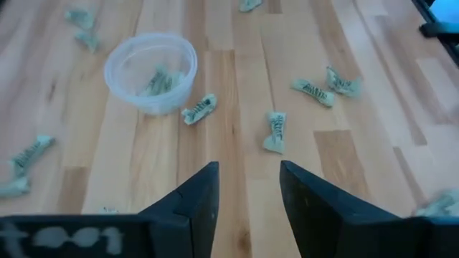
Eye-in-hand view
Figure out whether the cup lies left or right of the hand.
Left.
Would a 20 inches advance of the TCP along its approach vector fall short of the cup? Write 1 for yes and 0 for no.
0
